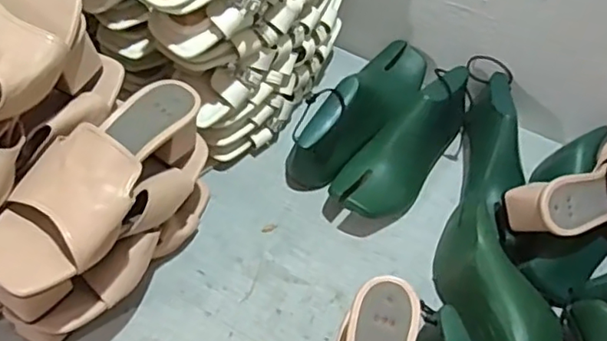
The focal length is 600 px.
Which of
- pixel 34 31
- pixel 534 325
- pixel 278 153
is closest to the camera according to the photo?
pixel 34 31

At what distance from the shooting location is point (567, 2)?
62.6cm

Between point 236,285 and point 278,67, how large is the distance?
0.802 feet

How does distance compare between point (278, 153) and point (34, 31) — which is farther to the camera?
point (278, 153)

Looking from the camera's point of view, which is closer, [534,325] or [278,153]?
[534,325]

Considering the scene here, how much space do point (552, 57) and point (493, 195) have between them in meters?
0.170

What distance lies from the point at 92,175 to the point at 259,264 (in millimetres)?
231

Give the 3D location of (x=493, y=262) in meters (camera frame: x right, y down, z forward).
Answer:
(0.185, 0.089, 0.582)

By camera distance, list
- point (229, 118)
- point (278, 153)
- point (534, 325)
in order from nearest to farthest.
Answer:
point (534, 325) < point (229, 118) < point (278, 153)

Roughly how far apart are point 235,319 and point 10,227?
0.774 feet

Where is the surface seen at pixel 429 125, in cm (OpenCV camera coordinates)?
(14.3, -5.1, 68.1)

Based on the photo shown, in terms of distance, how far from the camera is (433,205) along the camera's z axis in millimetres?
698

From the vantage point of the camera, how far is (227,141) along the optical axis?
67.1 centimetres

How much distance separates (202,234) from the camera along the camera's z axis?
0.658m

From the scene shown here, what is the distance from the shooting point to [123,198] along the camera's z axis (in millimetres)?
472

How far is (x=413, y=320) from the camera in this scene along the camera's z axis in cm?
49.3

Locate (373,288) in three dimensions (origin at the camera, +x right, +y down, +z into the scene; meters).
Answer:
(0.059, 0.100, 0.504)

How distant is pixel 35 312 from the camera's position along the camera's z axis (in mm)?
494

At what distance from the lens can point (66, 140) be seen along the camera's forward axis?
0.484 metres

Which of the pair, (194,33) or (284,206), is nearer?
(194,33)

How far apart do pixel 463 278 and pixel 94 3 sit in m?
0.467

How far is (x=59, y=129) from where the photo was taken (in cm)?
49.6

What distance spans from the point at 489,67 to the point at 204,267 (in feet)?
1.373
